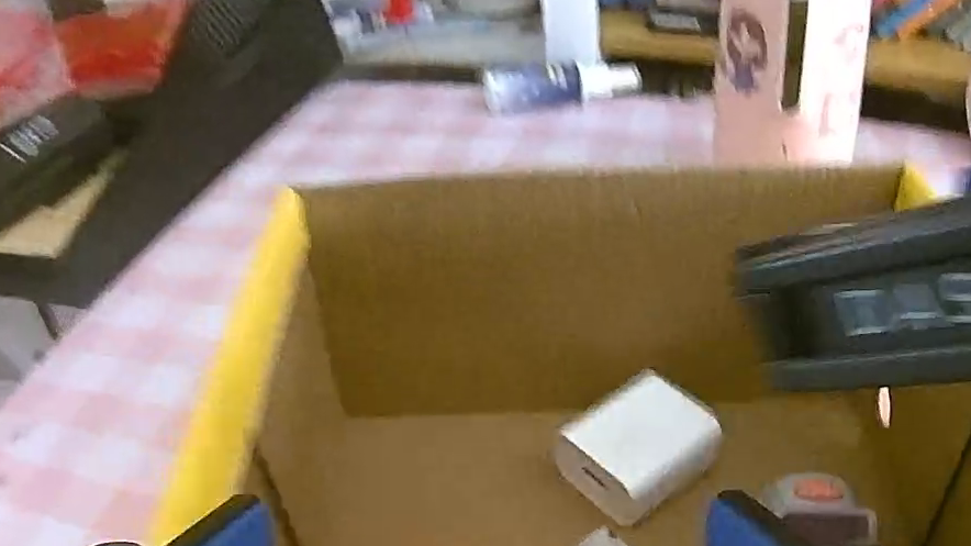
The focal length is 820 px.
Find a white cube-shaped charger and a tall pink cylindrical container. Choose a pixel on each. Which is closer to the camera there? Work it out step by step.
White cube-shaped charger: pixel (638, 445), depth ~ 29.9 cm
Tall pink cylindrical container: pixel (792, 49), depth ~ 37.3 cm
Compare the depths: 29.9 < 37.3
Closer: white cube-shaped charger
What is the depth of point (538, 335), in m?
0.327
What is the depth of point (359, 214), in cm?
29.5
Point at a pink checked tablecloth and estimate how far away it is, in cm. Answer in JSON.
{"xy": [138, 319], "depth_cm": 42.9}
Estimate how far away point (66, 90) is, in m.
0.578
